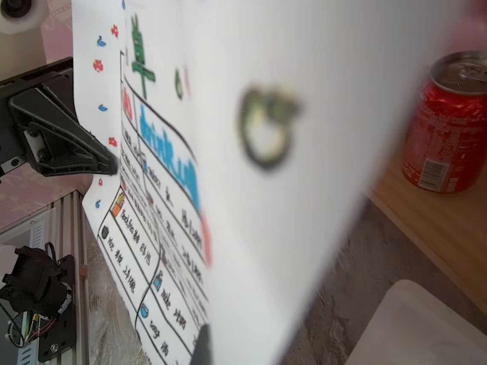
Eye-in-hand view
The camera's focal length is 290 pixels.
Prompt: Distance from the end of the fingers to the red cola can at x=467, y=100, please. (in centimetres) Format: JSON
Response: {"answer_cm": 25.0}

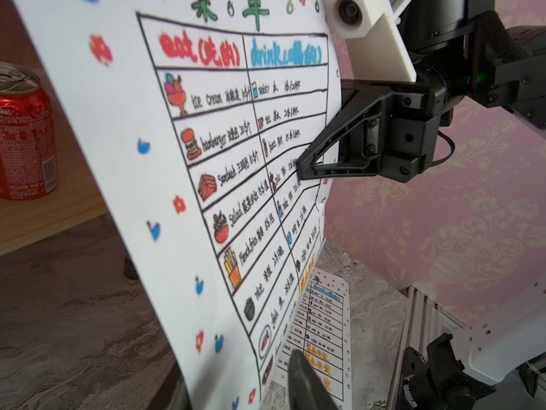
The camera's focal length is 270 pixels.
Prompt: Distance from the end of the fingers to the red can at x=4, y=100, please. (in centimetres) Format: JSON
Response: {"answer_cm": 26.9}

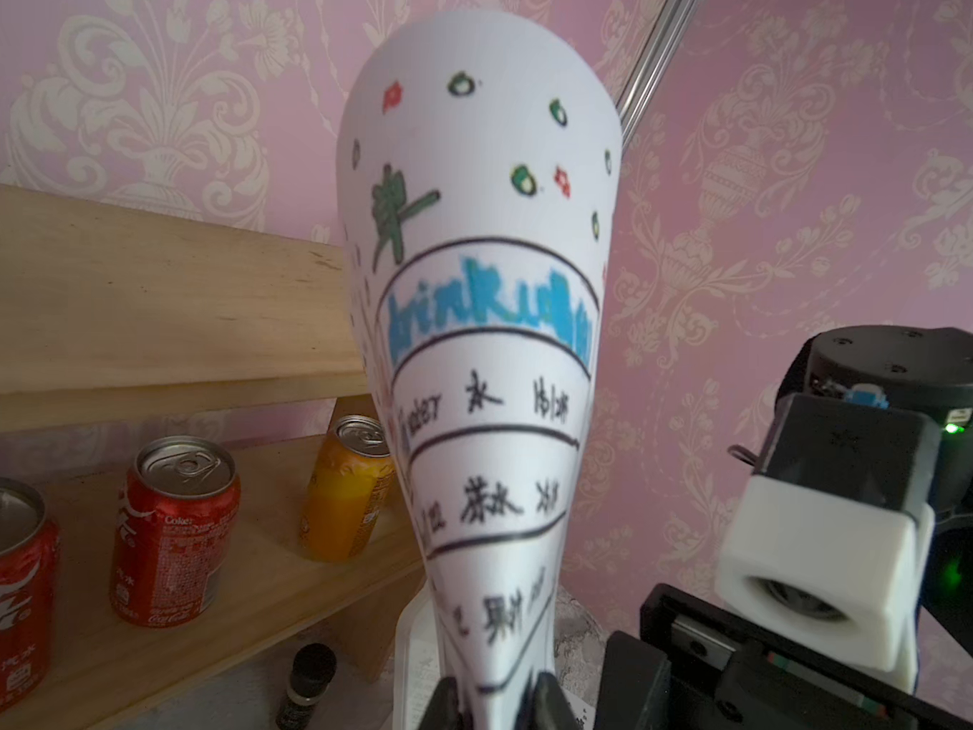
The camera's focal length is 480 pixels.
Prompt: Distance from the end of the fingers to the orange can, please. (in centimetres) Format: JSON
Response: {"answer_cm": 31.4}

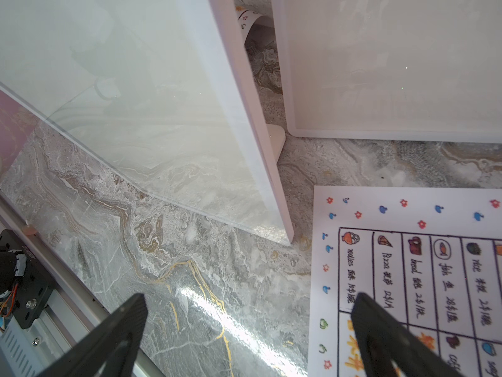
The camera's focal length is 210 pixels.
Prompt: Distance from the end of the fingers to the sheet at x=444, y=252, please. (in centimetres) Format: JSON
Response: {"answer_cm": 18.9}

